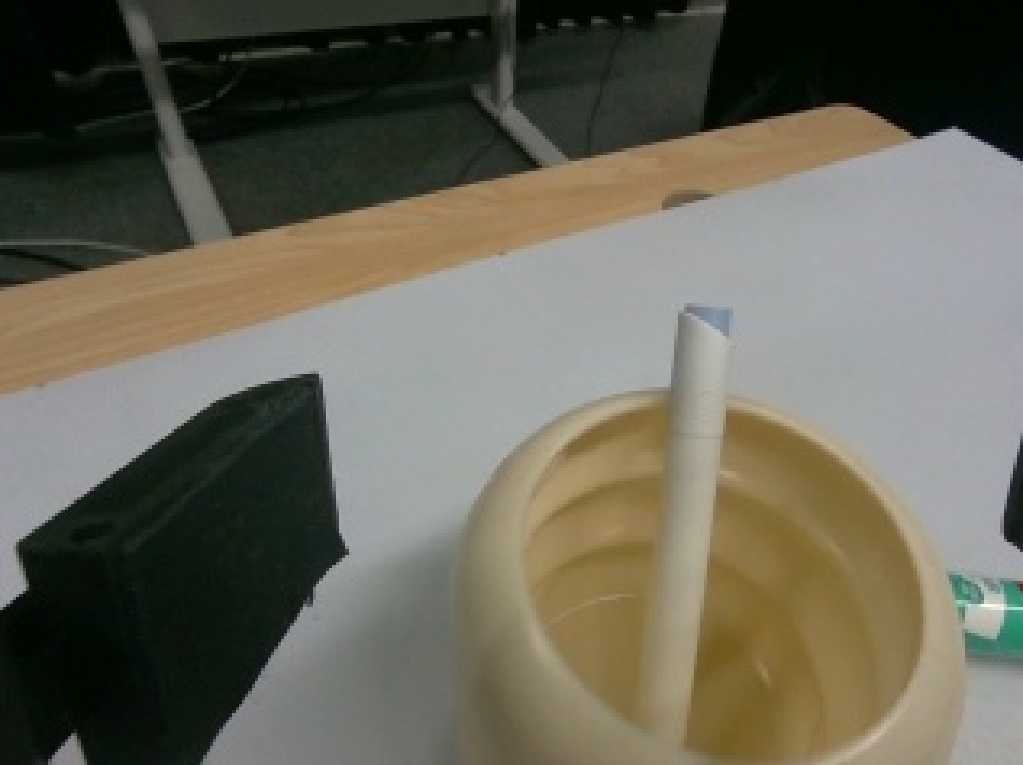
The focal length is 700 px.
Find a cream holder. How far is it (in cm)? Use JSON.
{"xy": [869, 637], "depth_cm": 15.8}
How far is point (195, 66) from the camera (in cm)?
170.6
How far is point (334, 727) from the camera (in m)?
0.193
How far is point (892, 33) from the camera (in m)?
1.071
